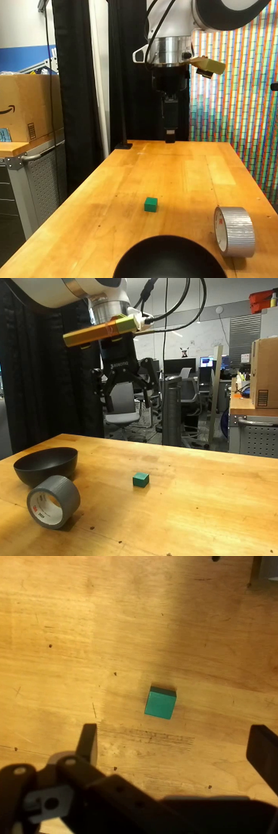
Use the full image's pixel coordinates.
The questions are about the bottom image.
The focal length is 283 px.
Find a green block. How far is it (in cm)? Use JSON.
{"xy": [161, 703], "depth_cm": 35.4}
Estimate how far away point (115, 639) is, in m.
0.36
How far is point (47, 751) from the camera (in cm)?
42.3
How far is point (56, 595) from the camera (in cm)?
35.2
